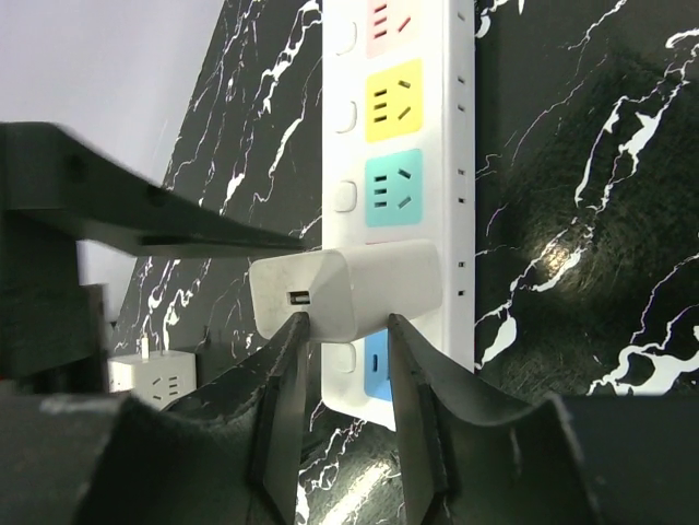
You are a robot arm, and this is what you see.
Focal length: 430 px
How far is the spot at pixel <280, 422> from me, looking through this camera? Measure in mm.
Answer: Approximately 82 mm.
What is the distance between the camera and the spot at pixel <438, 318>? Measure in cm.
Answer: The spot at pixel <438, 318> sits about 18.1 cm away.
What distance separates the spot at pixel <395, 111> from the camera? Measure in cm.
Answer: 20.1 cm or so.
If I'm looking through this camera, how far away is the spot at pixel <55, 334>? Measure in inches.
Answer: Close to 4.8 in.
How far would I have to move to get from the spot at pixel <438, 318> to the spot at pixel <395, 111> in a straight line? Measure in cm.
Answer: My estimate is 9.8 cm.
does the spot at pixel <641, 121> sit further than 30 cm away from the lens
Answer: no
